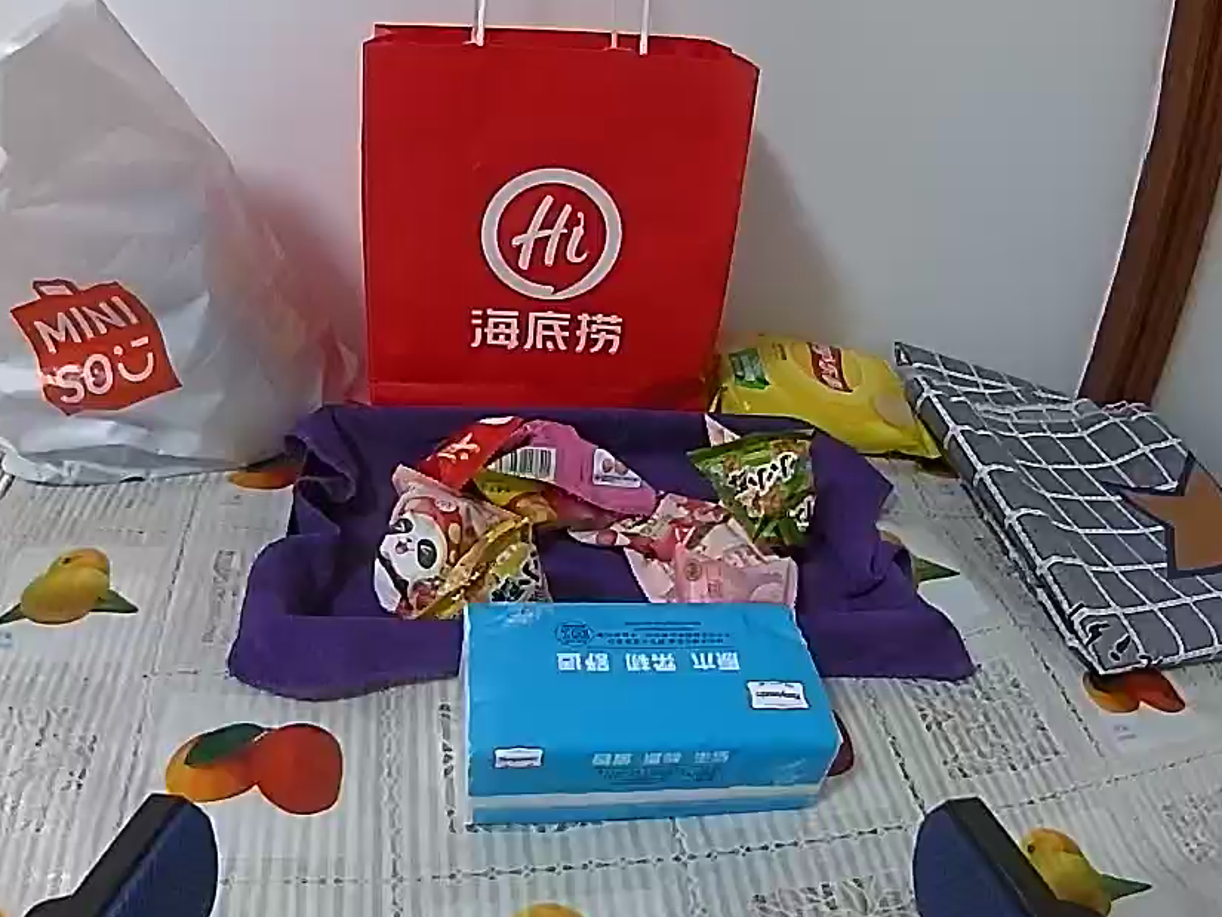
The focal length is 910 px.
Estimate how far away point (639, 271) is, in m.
0.55
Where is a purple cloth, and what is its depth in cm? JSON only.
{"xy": [313, 631], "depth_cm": 41.7}
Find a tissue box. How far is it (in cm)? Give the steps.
Location: (600, 711)
Endpoints: (465, 714), (831, 714)
Size in pixels = 831 − 465 = 366 px
Physical size ≈ 15.4 cm
Distance = focal length × physical size ÷ size in pixels = 910 × 15.4 ÷ 366 = 38.3 cm
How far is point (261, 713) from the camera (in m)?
0.42
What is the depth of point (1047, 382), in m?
0.80
